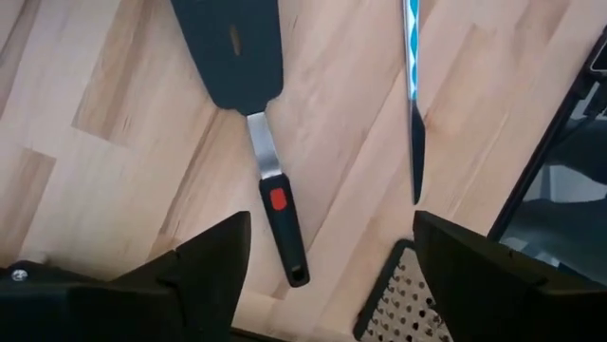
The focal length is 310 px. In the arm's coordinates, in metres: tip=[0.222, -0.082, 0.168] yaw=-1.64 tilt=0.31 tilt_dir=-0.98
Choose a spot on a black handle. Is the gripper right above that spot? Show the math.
Black handle: at (275, 185)
Spot straight below the gripper: (272, 167)
Error right in the picture ≈ 0.001 m
Error up in the picture ≈ -0.014 m
Picture right, in the arm's axes = (cos(yaw), sin(yaw)) = (cos(-1.64), sin(-1.64)) = (-0.069, -0.998)
Picture up, in the arm's axes = (-sin(yaw), cos(yaw)) = (0.998, -0.069)
Move = error right × picture right + error up × picture up = 0.001 × (-0.069, -0.998) + (-0.014) × (0.998, -0.069) = (-0.014, 0.000) m
Target = tip + move = (0.222, -0.082) + (-0.014, 0.000) = (0.208, -0.082) m
Distance to move = √((-0.014)² + 0.000²) = 0.014 m
Lined up (within 0.02 m)? 0.014 < 0.02, so yes
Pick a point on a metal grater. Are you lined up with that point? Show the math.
Metal grater: at (399, 317)
Spot straight below the gripper: (272, 167)
Error right in the picture ≈ 0.120 m
Error up in the picture ≈ -0.150 m
Picture right, in the arm's axes = (cos(yaw), sin(yaw)) = (cos(-1.64), sin(-1.64)) = (-0.069, -0.998)
Picture up, in the arm's axes = (-sin(yaw), cos(yaw)) = (0.998, -0.069)
Move = error right × picture right + error up × picture up = 0.120 × (-0.069, -0.998) + (-0.150) × (0.998, -0.069) = (-0.158, -0.109) m
Target = tip + move = (0.222, -0.082) + (-0.158, -0.109) = (0.064, -0.191) m
Distance to move = √((-0.158)² + (-0.109)²) = 0.192 m
Lined up (within 0.02 m)? 0.192 ≥ 0.02, so no
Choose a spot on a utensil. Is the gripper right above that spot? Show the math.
Utensil: at (230, 28)
Spot straight below the gripper: (272, 167)
Error right in the picture ≈ -0.031 m
Error up in the picture ≈ 0.108 m
Picture right, in the arm's axes = (cos(yaw), sin(yaw)) = (cos(-1.64), sin(-1.64)) = (-0.069, -0.998)
Picture up, in the arm's axes = (-sin(yaw), cos(yaw)) = (0.998, -0.069)
Move = error right × picture right + error up × picture up = -0.031 × (-0.069, -0.998) + 0.108 × (0.998, -0.069) = (0.110, 0.023) m
Target = tip + move = (0.222, -0.082) + (0.110, 0.023) = (0.332, -0.059) m
Distance to move = √(0.110² + 0.023²) = 0.112 m
Lined up (within 0.02 m)? 0.112 ≥ 0.02, so no
